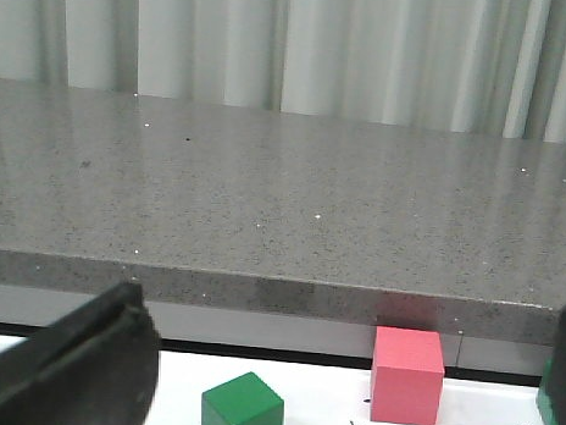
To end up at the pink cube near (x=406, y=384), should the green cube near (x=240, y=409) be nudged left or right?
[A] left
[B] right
[B]
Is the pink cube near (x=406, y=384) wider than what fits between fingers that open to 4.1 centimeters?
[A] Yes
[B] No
[A]
